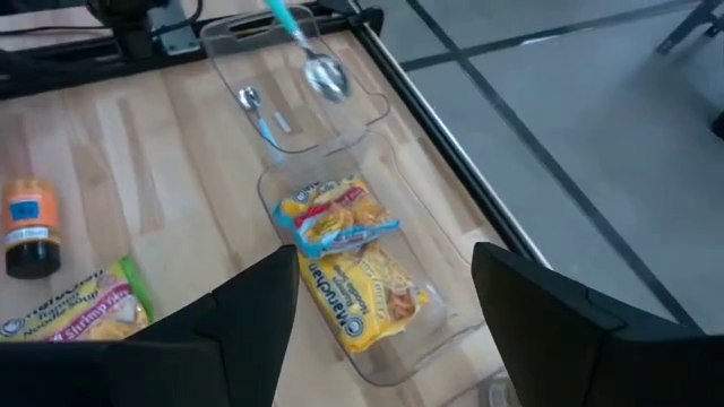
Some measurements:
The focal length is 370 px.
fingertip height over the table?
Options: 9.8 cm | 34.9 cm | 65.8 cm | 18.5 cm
34.9 cm
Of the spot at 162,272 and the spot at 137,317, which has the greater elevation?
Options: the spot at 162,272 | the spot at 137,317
the spot at 137,317
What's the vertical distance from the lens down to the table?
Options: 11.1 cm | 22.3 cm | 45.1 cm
45.1 cm
